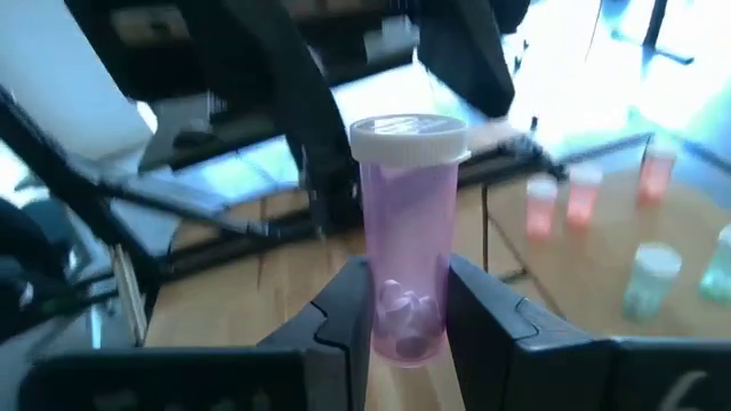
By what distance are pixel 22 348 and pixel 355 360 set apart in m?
2.351

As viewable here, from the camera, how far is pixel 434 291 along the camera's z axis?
3.66 inches

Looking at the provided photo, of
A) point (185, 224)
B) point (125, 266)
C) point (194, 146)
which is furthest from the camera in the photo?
point (194, 146)

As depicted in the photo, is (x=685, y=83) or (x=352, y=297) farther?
(x=685, y=83)

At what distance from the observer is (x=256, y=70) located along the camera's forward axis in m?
0.145

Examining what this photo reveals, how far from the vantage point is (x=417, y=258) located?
0.289 feet

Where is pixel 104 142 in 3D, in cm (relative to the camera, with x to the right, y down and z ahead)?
(-229.1, -54.1, 312.4)

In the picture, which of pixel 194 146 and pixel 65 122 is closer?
pixel 194 146

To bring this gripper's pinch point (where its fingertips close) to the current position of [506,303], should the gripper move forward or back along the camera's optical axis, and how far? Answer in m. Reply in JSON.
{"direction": "back", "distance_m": 0.035}

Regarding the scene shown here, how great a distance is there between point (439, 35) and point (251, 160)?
0.865 metres

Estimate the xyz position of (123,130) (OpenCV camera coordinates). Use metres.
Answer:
(-2.129, -0.640, 3.133)

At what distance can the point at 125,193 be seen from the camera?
1.768 feet

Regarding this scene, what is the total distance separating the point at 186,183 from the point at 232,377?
38.59 inches

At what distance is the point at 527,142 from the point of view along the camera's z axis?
71.0 cm

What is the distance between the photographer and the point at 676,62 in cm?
244.6

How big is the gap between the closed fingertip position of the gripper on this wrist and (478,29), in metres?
0.077

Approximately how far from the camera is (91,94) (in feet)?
9.578

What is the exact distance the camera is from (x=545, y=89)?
8.352 ft

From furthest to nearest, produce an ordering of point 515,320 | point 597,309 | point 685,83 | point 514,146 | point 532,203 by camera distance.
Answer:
point 685,83
point 514,146
point 532,203
point 597,309
point 515,320

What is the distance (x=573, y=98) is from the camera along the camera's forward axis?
238.1 cm

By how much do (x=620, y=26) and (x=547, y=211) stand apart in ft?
11.572

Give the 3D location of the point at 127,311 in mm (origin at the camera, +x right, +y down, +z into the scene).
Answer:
(-387, 167, 578)

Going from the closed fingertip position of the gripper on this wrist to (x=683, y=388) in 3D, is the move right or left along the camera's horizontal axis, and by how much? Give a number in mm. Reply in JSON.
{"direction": "right", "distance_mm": 20}

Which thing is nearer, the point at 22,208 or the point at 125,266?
the point at 125,266

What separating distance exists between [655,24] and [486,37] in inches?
135.98

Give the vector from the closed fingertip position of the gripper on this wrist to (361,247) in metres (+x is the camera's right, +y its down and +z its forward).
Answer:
(-0.029, 0.051, 0.513)

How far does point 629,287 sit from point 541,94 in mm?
2557
